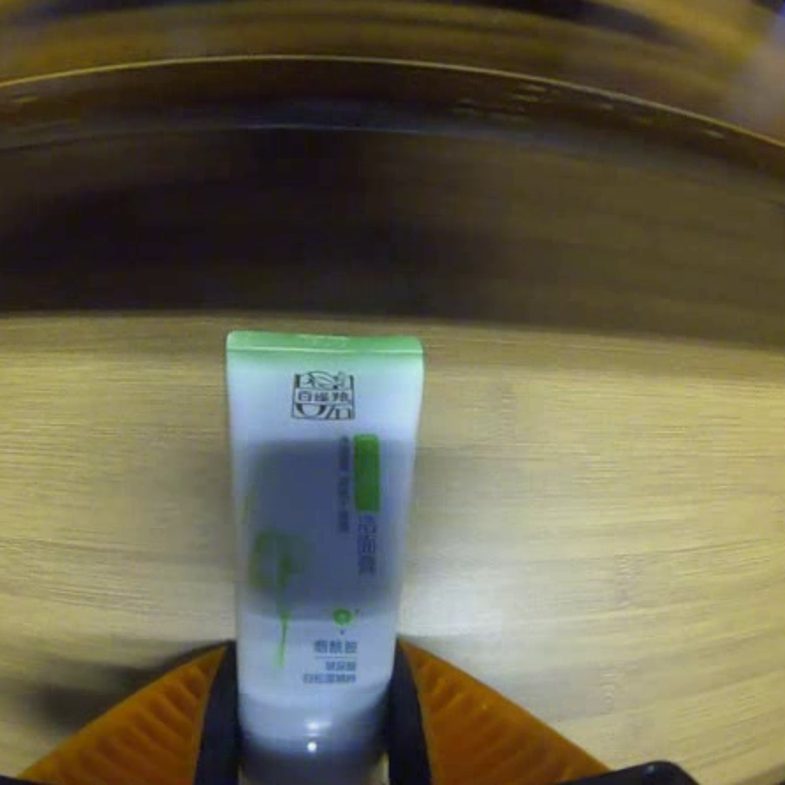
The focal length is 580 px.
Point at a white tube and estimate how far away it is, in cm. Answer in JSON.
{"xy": [324, 523], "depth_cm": 11.1}
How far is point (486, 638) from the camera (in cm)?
14.3
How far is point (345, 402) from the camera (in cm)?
10.8
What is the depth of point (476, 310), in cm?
16.4
